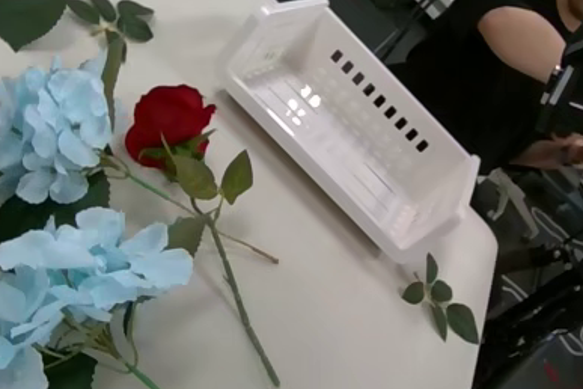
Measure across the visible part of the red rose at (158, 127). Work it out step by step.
Actual size ≈ 9.0 cm
Endpoints: (131, 155), (196, 90)
Size in pixels = sqrt((196 - 131)^2 + (155 - 90)^2) = 92 px
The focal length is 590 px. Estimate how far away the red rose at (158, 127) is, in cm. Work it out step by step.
Distance from the camera = focal length * actual size / size in pixels = 590 * 9.0 / 92 = 57.7 cm
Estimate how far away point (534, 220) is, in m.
3.777
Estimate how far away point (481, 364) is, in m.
1.184
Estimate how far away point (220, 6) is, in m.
0.951
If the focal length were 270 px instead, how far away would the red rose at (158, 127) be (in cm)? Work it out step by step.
Distance from the camera = focal length * actual size / size in pixels = 270 * 9.0 / 92 = 26.4 cm
